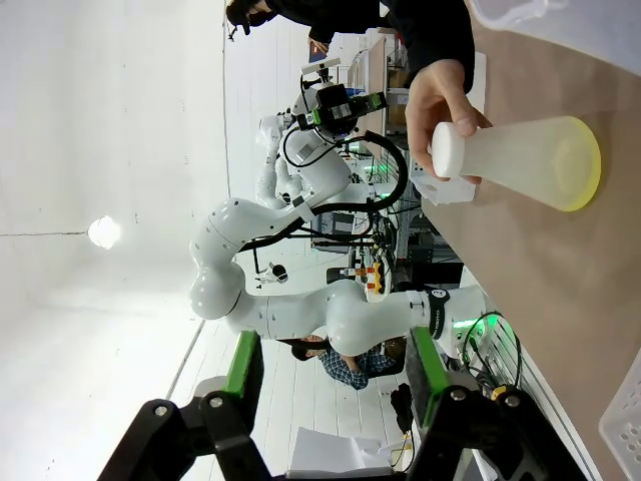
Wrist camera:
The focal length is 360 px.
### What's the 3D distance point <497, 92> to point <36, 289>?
Approx. 5.12 metres

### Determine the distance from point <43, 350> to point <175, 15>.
Approx. 4.09 metres

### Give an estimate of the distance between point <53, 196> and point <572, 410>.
Approx. 5.24 metres

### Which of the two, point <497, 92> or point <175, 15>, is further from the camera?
Point <175, 15>

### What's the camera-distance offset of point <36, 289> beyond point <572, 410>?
Approx. 3.30 metres

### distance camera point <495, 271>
Approx. 0.54 metres

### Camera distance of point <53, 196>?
Approx. 3.80 metres

